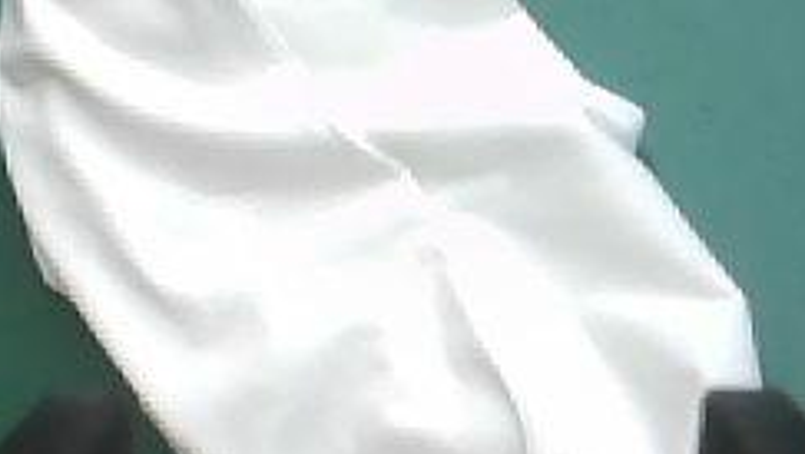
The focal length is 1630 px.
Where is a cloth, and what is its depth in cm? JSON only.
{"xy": [366, 240], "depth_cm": 47.6}
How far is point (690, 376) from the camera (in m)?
0.426
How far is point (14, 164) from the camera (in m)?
0.509
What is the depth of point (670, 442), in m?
0.424
